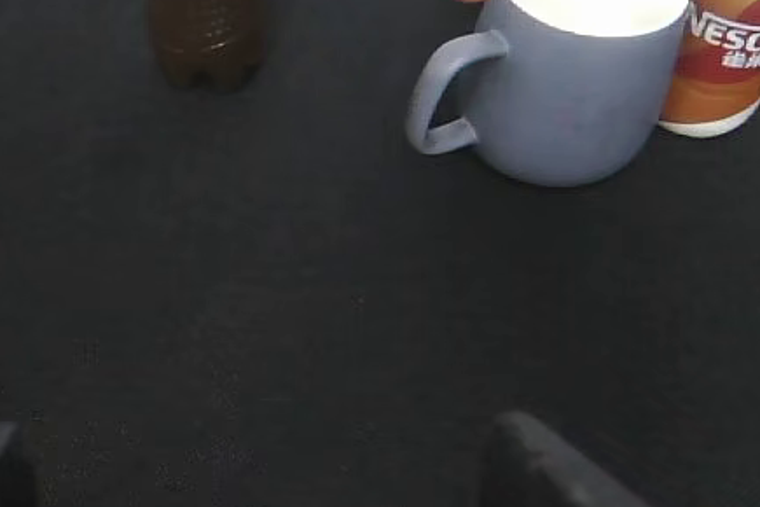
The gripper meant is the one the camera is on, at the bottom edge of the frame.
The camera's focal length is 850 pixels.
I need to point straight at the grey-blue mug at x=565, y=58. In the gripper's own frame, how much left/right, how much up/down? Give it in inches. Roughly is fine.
Move 5 inches to the right and 1 inch up.

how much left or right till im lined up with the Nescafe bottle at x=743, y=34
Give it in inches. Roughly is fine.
8 inches to the right.

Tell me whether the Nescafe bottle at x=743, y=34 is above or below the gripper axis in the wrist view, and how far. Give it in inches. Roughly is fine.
1 inch up.

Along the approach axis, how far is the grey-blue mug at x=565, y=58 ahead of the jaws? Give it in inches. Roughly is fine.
About 9 inches.

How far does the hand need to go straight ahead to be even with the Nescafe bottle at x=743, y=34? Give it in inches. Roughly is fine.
About 10 inches.

